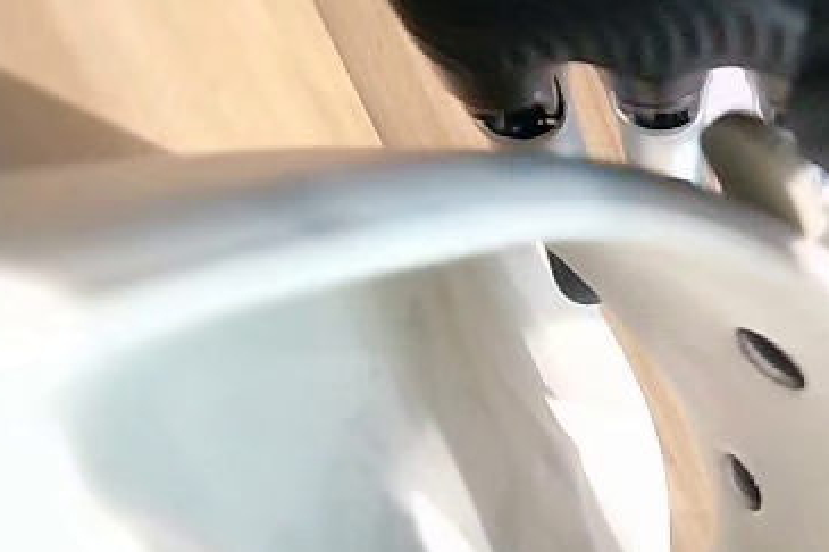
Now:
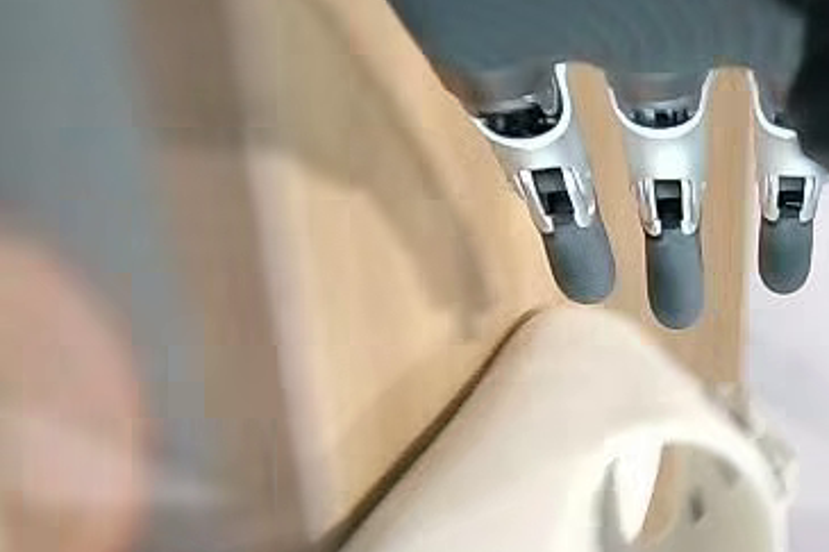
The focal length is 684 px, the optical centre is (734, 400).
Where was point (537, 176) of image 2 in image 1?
moved
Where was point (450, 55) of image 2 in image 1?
on the gripper
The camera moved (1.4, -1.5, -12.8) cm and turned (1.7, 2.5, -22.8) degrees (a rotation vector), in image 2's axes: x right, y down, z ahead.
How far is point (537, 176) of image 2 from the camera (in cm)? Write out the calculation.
Same point in image 1: it moved, so can't triangulate
Estimated depth ~ 9.8 cm
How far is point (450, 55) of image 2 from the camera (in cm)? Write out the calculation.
Same point in image 1: it moves with the camera, so can't triangulate
Estimated depth ~ 6.5 cm
